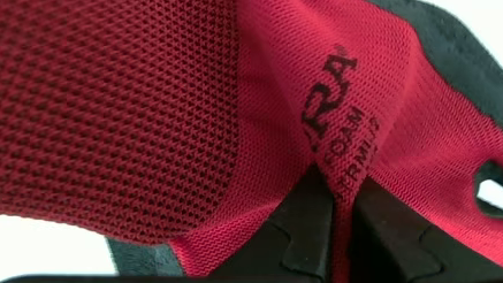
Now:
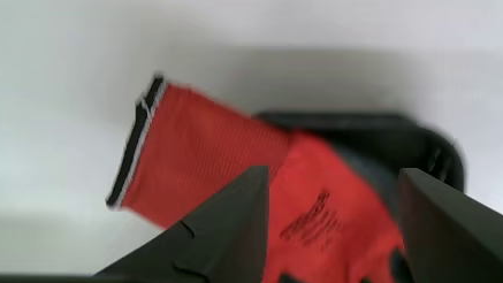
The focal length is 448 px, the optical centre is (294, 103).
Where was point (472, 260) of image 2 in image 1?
on the gripper
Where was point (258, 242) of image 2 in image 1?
on the gripper
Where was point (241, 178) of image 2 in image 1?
on the gripper
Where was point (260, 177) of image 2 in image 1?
on the gripper
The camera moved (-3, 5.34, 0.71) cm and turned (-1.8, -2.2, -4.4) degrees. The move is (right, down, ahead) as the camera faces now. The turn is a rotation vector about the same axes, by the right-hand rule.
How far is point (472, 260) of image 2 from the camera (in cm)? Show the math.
In image 1: it moves with the camera, so can't triangulate
Estimated depth ≈ 7.0 cm
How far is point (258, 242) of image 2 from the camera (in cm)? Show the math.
In image 1: it moves with the camera, so can't triangulate
Estimated depth ≈ 8.9 cm
